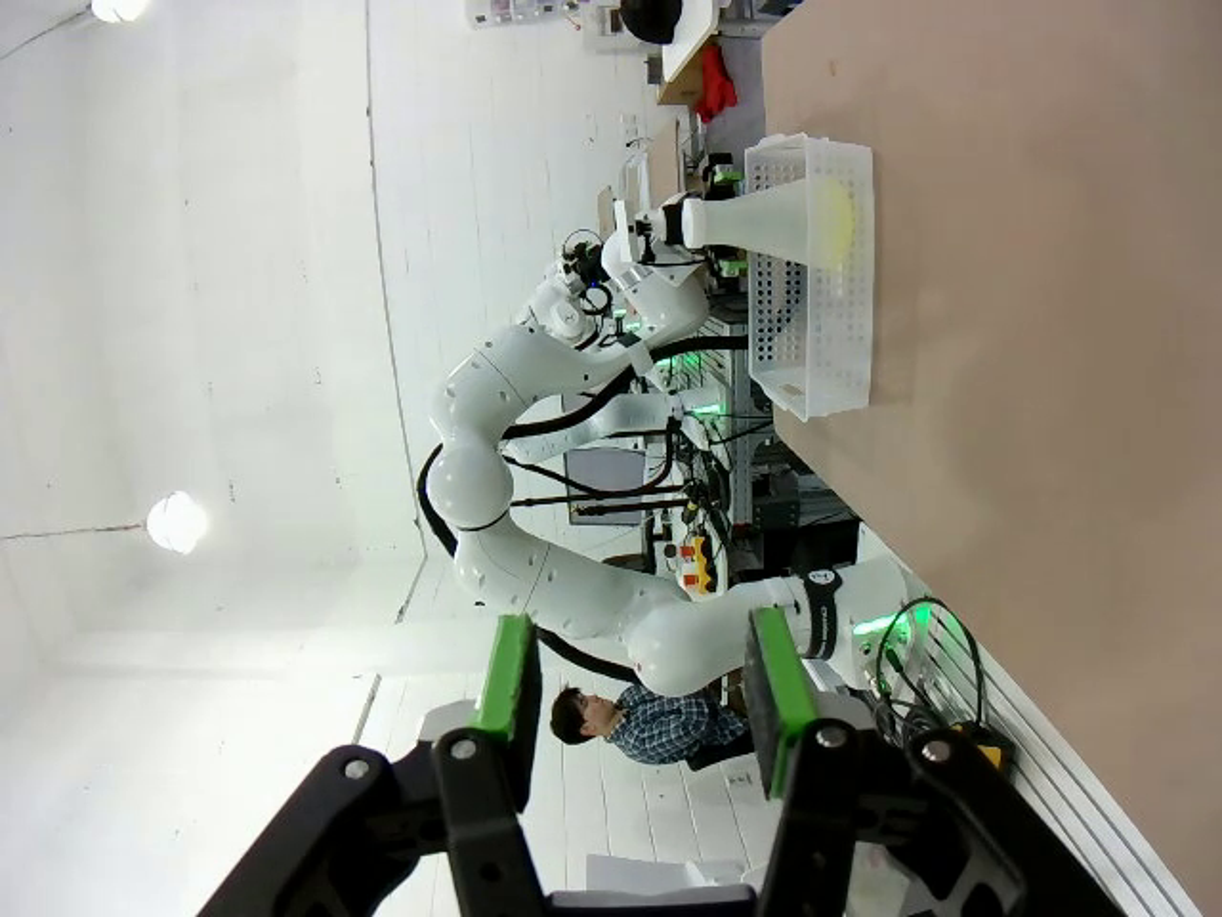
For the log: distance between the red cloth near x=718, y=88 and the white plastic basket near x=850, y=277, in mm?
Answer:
Around 3703 millimeters
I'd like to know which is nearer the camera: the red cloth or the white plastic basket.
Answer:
The white plastic basket
